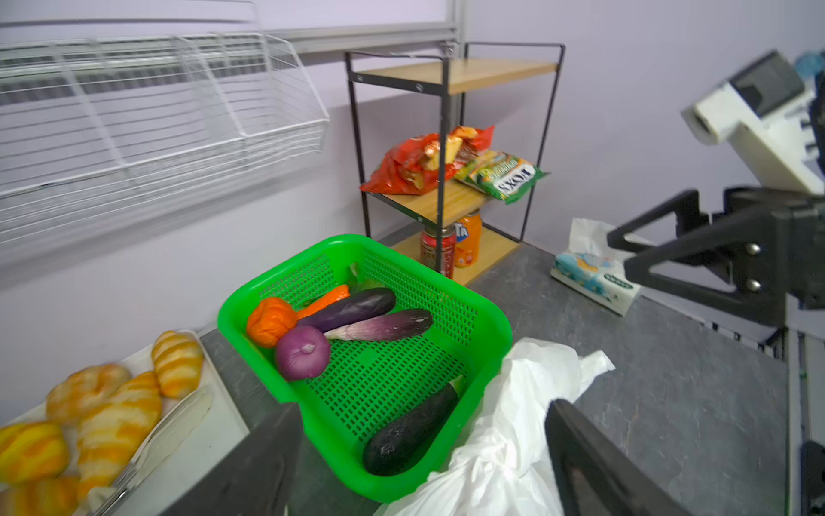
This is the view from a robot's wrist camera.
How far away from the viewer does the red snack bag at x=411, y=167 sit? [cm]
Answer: I'd say 42.6 cm.
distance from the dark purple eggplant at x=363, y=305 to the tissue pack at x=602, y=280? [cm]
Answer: The distance is about 42.2 cm.
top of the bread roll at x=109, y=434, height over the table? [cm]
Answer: It reaches 4.6 cm.
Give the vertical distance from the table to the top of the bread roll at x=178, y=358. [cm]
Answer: It reaches 3.7 cm.
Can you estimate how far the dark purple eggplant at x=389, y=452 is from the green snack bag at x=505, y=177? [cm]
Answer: Roughly 41.7 cm.
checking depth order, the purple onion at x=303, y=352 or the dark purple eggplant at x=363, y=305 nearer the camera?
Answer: Closer: the purple onion
